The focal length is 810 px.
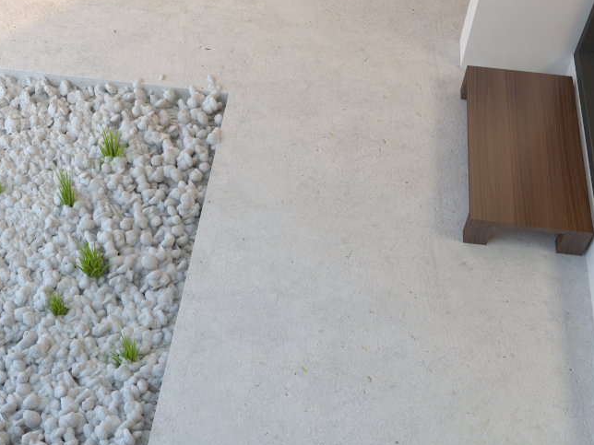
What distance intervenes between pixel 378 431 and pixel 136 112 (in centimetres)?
136

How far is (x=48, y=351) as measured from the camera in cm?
210

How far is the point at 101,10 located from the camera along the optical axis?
3.11 meters

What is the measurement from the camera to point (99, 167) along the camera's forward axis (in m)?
2.59

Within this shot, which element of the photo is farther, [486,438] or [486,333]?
[486,333]

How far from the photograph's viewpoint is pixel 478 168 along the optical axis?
2505 mm

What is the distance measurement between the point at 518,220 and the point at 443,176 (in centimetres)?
34

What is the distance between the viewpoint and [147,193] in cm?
248

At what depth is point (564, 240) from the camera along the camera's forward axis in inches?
93.9

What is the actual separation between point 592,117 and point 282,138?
0.97 m

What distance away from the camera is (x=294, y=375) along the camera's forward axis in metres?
2.09

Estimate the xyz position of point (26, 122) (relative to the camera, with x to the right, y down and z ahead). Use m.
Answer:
(-0.88, -0.32, 2.71)

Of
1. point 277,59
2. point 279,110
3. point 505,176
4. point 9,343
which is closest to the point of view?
point 9,343

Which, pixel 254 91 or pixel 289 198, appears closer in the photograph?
pixel 289 198

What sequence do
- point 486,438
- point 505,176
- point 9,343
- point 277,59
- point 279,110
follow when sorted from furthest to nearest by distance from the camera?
point 277,59 > point 279,110 > point 505,176 > point 9,343 > point 486,438

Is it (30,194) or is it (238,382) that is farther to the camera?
(30,194)

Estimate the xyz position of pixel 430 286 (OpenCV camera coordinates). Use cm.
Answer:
(38, 18, 232)

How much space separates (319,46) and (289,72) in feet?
0.61

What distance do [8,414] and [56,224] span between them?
63cm

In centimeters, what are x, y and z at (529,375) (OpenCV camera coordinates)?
(62, 40, 213)

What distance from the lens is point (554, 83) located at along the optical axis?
2797 mm

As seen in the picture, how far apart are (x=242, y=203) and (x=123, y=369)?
26.3 inches

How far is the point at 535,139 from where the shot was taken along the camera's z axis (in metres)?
2.61
